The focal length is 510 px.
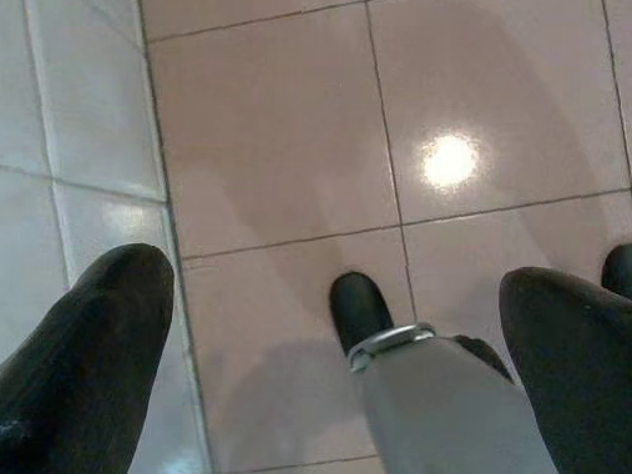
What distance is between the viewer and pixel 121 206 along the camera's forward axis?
0.54m

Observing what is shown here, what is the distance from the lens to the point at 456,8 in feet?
2.11

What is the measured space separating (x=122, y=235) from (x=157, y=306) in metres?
0.48

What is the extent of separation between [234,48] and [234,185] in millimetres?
176

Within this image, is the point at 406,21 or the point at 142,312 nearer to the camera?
the point at 142,312

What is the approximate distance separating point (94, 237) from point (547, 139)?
0.54 m

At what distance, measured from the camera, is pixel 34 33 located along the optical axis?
1.322ft

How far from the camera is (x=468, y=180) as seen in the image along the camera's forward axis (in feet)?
2.12

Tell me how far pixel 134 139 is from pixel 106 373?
1.826ft

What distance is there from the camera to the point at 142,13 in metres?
0.65

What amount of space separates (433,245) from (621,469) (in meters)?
0.59

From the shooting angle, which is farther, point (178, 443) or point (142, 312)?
point (178, 443)

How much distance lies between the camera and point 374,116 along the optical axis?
25.56 inches

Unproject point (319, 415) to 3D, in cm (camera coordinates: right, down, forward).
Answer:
(0.5, 23.4, 66.1)

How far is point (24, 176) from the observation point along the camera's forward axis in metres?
0.37

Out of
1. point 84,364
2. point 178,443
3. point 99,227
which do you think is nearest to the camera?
point 84,364

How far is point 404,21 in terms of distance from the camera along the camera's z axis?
64.6 cm

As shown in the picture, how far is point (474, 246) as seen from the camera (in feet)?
2.11

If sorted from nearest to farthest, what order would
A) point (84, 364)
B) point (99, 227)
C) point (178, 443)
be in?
point (84, 364), point (99, 227), point (178, 443)

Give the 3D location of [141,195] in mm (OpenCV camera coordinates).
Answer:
(-202, -48, 584)

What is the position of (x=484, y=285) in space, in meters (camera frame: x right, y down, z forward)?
(0.212, 0.060, 0.643)

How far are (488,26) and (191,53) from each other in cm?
37.7
